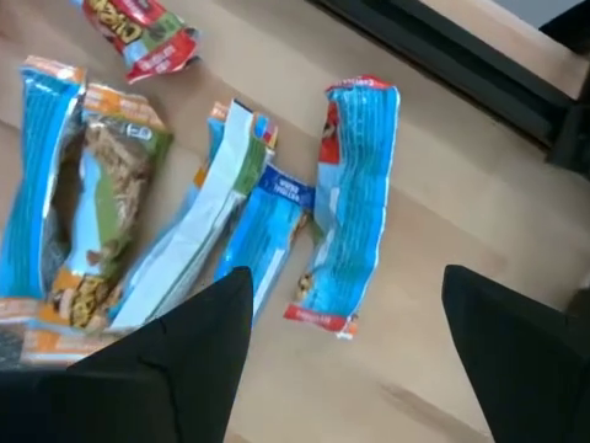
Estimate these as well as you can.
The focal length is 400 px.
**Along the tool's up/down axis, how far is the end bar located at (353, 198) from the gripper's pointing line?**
Up by 0.2 cm.

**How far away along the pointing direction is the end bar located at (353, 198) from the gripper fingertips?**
7.3 cm.

